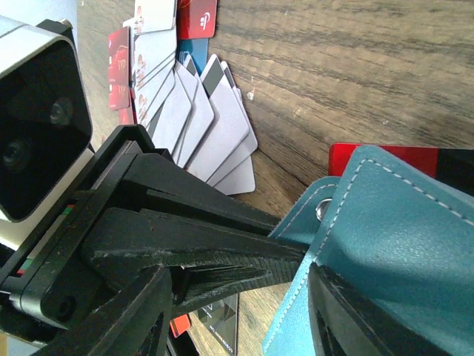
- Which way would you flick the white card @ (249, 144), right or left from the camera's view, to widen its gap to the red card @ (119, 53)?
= right
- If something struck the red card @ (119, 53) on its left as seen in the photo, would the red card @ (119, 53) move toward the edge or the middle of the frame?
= the middle
